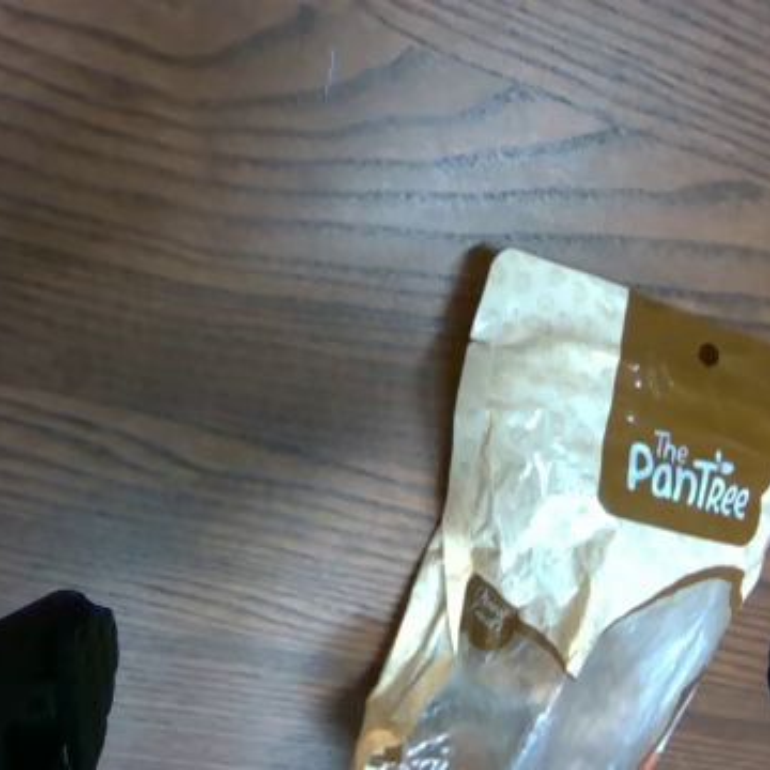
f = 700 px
How far does the arm still need to advance before the fingertips are even with the crinkled tan pouch at (x=651, y=430)?
Answer: 10.6cm
My fingers vs the crinkled tan pouch at (x=651, y=430): how far apart, left to right?
Answer: Right by 6.3cm
